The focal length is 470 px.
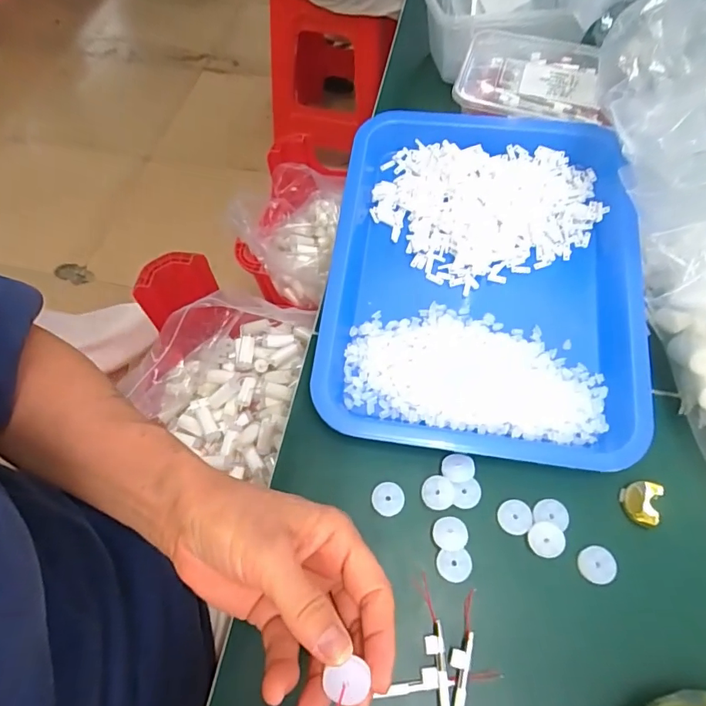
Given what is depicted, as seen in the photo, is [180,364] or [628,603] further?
[180,364]

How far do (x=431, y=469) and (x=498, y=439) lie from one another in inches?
1.89

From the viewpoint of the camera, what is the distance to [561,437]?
0.319 meters

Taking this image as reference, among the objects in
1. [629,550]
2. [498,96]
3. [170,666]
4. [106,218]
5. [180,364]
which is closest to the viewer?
[629,550]

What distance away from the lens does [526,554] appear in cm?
29.4

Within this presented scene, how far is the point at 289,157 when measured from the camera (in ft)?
3.037

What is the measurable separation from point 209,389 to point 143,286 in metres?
0.196

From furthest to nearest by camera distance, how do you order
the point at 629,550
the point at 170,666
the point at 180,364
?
the point at 180,364 → the point at 170,666 → the point at 629,550

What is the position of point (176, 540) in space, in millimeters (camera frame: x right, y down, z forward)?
(-90, 95, 241)

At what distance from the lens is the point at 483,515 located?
0.303 meters

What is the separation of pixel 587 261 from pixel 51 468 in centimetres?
40.7

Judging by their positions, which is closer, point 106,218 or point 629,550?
point 629,550

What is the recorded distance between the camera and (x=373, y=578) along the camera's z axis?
232 millimetres

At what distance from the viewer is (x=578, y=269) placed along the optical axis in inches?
14.83

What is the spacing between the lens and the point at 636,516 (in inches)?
11.83

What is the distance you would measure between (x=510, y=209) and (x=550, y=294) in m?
0.074

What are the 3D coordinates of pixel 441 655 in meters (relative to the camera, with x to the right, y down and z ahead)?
(0.050, 0.170, 0.266)

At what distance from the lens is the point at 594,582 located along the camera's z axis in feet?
0.935

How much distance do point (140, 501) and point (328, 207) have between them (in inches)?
31.07

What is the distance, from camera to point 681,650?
269mm

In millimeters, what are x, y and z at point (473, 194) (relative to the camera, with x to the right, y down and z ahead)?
(97, -127, 378)

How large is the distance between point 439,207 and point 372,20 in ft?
3.150

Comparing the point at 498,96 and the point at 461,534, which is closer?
the point at 461,534
